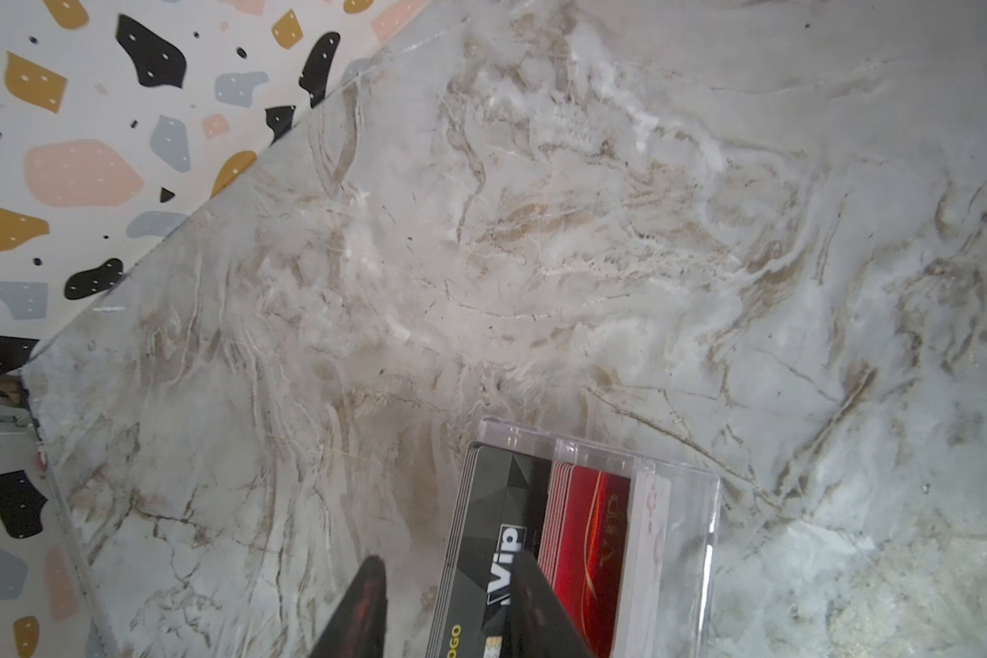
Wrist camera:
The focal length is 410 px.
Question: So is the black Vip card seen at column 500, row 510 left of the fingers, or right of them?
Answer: Easy: right.

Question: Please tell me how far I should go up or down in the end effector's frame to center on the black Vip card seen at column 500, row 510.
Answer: Move the gripper 4.4 cm down.

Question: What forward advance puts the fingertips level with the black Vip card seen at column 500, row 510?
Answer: The black Vip card seen at column 500, row 510: 6.2 cm.

